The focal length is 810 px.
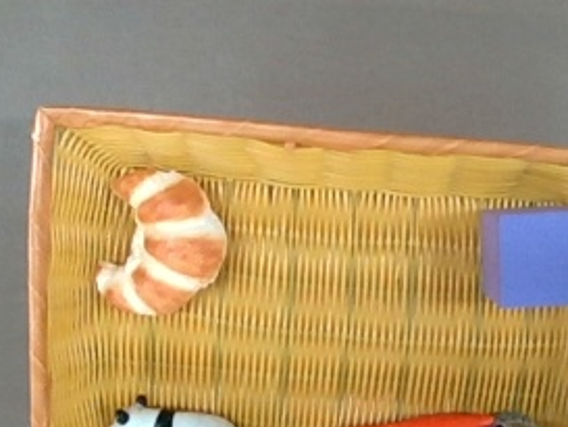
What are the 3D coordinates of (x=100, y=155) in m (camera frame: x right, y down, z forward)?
(-0.123, -0.039, 0.559)

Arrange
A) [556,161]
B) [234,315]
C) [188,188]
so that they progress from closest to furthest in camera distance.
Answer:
[556,161]
[188,188]
[234,315]

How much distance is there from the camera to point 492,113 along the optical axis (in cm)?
56.9

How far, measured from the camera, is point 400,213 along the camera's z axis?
22.40 inches

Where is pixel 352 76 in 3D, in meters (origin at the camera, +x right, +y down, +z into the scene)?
(0.049, -0.095, 0.573)

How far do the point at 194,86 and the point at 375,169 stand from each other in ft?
0.468

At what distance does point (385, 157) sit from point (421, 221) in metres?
0.070

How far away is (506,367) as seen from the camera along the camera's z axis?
567mm

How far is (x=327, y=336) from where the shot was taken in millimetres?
575

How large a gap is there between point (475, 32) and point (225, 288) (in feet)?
0.824

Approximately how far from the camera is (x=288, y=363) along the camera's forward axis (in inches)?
22.75

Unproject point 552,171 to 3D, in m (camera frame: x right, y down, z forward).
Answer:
(0.174, -0.027, 0.516)

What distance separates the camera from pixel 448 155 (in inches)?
20.19

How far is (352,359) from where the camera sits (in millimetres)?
575

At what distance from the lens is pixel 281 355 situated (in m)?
0.578

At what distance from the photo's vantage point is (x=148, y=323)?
58.0 centimetres

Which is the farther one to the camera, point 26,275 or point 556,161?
point 26,275

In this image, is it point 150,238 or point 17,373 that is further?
point 17,373

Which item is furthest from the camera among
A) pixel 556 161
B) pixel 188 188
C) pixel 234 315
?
pixel 234 315

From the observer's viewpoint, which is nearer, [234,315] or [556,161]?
[556,161]

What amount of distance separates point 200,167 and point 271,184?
50mm

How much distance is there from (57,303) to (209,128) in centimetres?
15.5

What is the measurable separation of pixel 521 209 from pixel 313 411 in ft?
0.676
